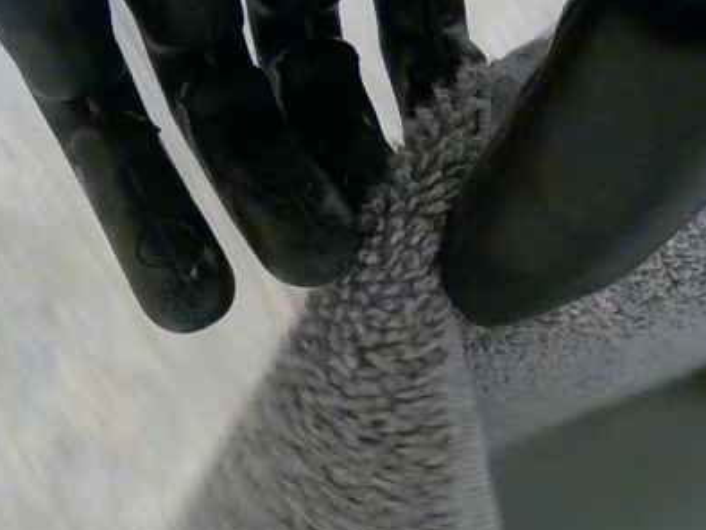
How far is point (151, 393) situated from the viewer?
1.892 ft

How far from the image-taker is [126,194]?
12.6 centimetres

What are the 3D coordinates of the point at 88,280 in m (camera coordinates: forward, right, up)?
(0.565, -0.207, -0.013)

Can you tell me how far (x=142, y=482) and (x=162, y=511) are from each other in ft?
0.098

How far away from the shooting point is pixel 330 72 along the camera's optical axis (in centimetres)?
14.1

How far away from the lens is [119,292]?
1.882 feet

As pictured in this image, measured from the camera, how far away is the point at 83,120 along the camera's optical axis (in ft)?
0.417

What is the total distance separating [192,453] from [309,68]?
0.502 meters

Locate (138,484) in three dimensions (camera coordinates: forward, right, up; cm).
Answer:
(56.5, -17.2, -17.7)

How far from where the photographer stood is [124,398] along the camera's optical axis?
567 millimetres

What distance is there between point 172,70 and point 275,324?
506 millimetres

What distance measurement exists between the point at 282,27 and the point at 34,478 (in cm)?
49.9

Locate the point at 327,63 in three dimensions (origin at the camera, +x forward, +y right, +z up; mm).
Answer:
(141, -5, 39)

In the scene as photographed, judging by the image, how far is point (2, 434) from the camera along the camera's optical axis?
1.728 feet

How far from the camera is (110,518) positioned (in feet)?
1.812

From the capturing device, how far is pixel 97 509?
1.799 ft
